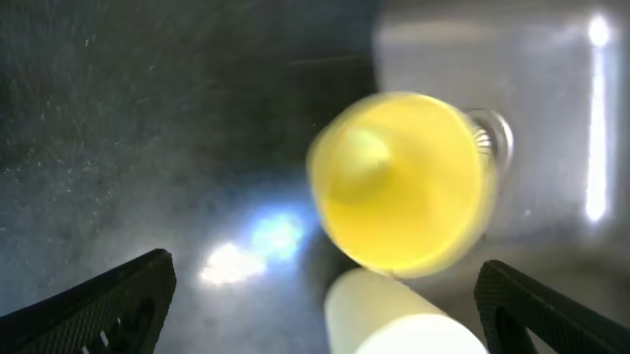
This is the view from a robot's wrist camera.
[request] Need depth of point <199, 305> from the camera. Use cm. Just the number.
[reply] 20.3
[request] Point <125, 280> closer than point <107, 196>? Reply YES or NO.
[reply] YES
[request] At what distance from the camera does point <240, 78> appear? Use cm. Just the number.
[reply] 19.3
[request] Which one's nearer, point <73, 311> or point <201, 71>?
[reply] point <73, 311>
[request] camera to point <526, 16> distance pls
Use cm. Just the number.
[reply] 23.5
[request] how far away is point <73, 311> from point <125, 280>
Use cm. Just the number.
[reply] 1.5
